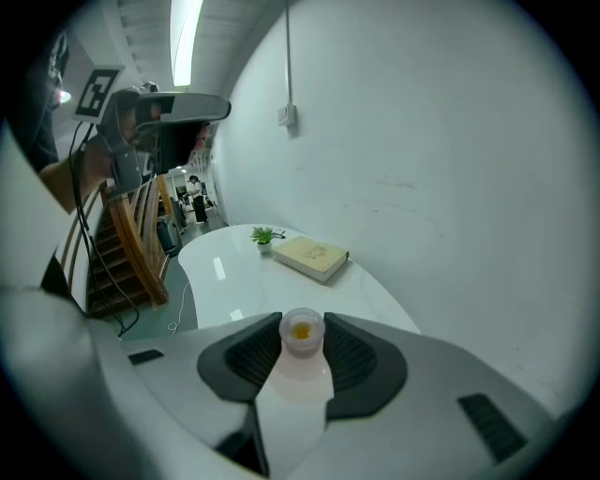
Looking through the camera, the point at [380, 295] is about 32.5 centimeters away.
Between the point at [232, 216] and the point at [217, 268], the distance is 211.6 centimeters.
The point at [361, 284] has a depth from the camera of 37.0 centimeters.
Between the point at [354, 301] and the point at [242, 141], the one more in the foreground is the point at [354, 301].
